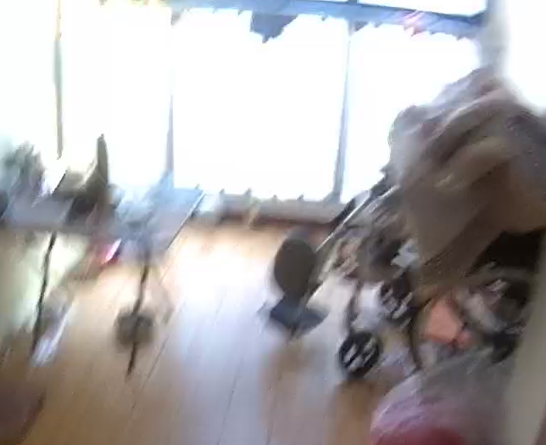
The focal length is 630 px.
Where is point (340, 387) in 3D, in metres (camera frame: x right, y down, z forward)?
(0.208, 0.496, 1.884)

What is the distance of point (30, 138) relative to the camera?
78.14 inches

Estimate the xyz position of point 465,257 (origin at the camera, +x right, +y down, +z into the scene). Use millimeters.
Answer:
(472, 75, 1513)

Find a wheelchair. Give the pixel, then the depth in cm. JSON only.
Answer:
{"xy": [446, 284], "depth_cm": 154.2}

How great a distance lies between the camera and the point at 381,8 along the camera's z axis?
2.638 meters

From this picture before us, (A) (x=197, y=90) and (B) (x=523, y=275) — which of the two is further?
(A) (x=197, y=90)

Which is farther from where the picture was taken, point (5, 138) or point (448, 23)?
point (448, 23)

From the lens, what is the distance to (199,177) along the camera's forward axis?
3045 mm

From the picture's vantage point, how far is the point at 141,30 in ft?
8.971

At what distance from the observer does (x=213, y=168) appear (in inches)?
117.96

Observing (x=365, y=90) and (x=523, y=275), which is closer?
(x=523, y=275)

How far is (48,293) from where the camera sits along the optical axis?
83.37 inches

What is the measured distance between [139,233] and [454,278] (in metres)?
0.833

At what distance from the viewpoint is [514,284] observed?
154.3cm

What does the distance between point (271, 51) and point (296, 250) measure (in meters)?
1.194

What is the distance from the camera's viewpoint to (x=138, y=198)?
75.05 inches

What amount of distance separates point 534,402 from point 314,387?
729 millimetres

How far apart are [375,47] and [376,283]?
4.282 feet

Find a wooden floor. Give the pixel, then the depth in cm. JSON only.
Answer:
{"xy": [234, 395], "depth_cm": 181.4}
